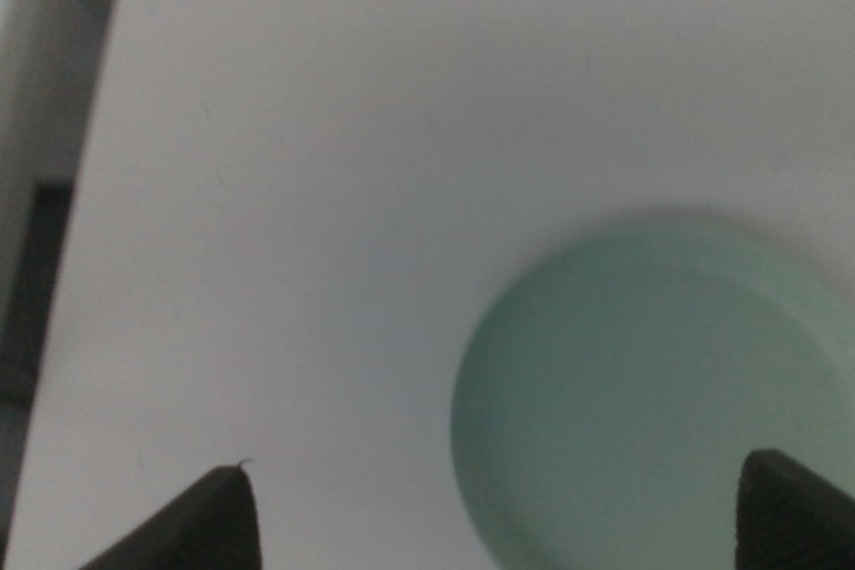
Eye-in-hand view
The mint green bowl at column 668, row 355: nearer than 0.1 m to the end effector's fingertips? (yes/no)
no

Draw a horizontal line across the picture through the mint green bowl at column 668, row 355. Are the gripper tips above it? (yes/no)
no

